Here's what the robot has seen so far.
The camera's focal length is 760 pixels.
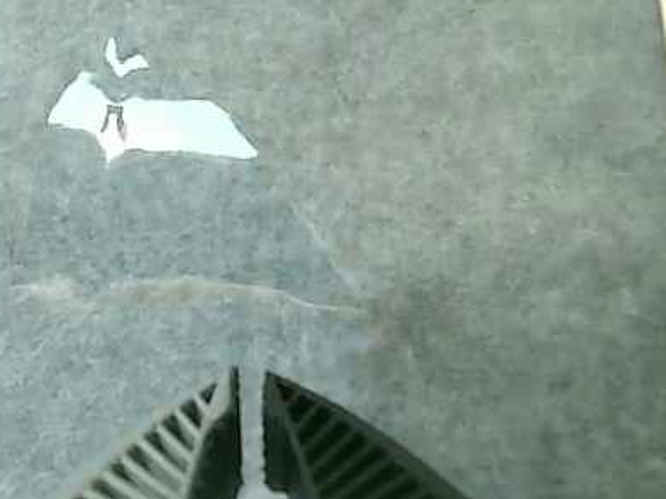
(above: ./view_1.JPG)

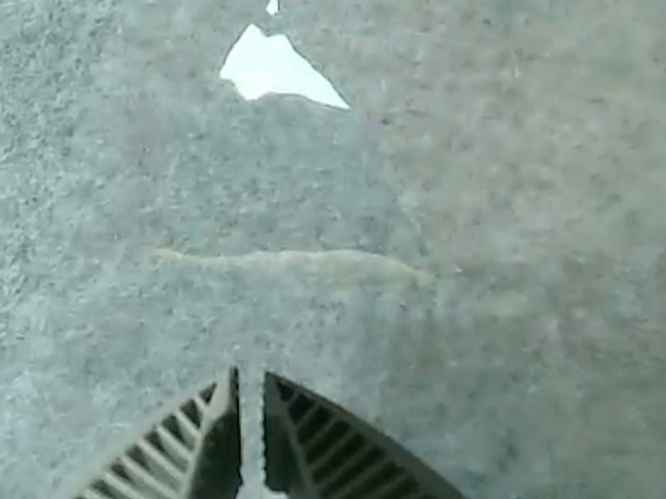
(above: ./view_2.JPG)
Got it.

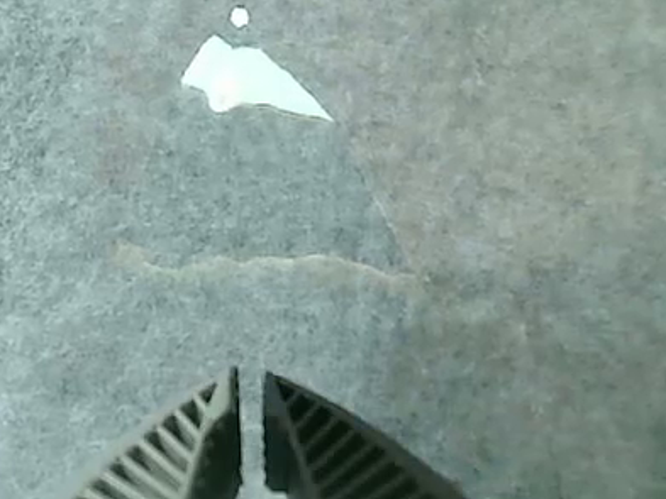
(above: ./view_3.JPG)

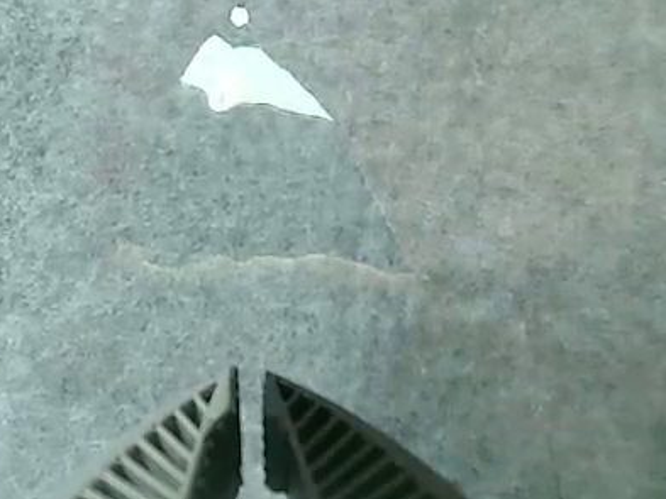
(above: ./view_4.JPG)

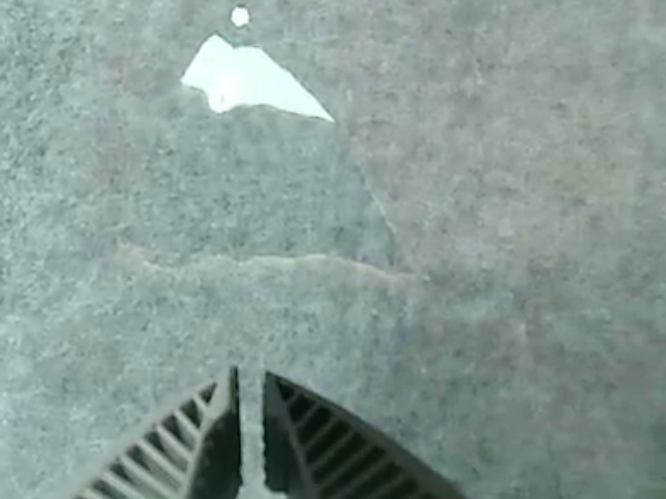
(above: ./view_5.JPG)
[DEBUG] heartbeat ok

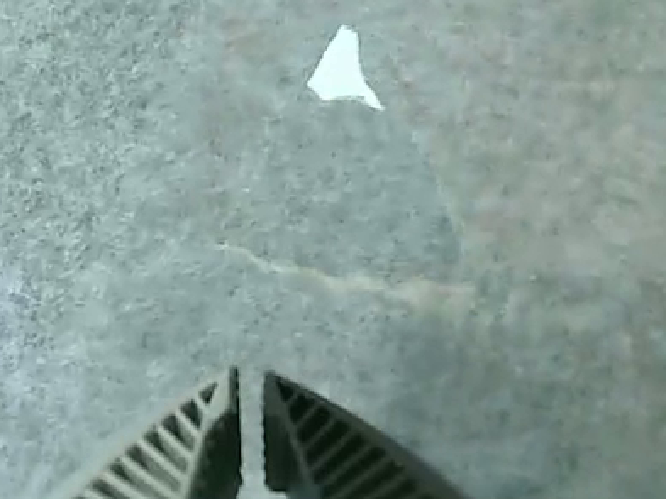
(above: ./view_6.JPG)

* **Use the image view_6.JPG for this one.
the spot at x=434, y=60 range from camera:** 187 mm
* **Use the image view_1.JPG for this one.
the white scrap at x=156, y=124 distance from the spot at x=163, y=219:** 26 mm
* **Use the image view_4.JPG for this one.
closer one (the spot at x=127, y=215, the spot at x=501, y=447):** the spot at x=501, y=447
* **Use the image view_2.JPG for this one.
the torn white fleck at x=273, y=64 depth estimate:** 192 mm
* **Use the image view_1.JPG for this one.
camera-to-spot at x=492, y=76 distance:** 177 mm
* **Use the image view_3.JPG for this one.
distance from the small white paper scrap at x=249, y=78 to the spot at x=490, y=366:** 92 mm
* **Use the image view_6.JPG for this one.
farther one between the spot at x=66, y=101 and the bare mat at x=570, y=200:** the spot at x=66, y=101
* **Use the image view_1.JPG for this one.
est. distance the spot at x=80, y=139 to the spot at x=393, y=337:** 99 mm
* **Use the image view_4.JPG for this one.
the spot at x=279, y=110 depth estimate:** 188 mm
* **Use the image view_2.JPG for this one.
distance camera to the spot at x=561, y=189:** 167 mm
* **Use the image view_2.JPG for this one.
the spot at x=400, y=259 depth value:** 171 mm
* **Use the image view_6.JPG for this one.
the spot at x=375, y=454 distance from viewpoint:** 107 mm
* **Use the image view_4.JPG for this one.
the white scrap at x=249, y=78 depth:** 193 mm
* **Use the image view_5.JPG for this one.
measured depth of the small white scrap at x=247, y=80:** 193 mm
